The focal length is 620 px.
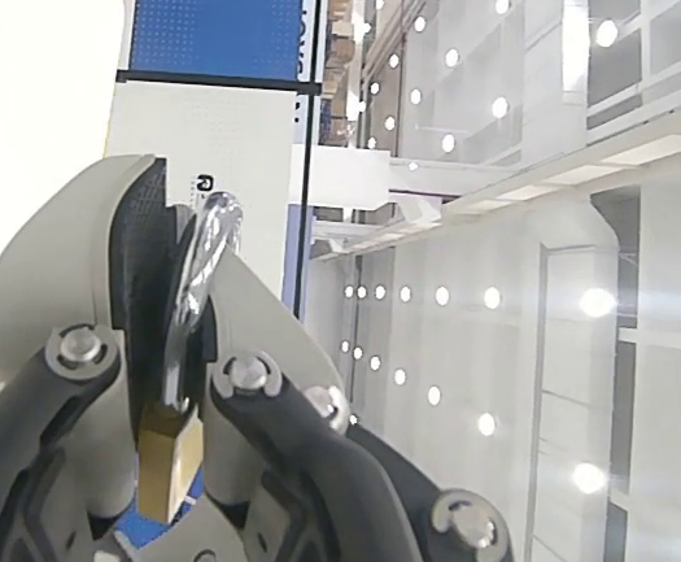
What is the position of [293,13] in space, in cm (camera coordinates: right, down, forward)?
(-21.8, -137.1, 313.0)

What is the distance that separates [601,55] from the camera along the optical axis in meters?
7.943

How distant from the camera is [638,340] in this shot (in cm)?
756.7

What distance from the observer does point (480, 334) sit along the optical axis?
9.188 metres

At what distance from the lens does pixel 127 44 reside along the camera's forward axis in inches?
119.88

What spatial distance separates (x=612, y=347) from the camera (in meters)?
7.947

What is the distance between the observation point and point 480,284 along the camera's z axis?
9.174m

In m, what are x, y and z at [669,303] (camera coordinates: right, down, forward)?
(3.294, 0.202, 7.276)

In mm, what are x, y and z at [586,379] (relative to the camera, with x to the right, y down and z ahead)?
(2710, 1089, 7953)

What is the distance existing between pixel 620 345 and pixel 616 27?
3.654 meters

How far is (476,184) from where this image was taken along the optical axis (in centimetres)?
895.1

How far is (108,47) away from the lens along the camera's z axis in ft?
1.896

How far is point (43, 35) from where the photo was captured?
388mm

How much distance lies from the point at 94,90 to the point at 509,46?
9.168 m
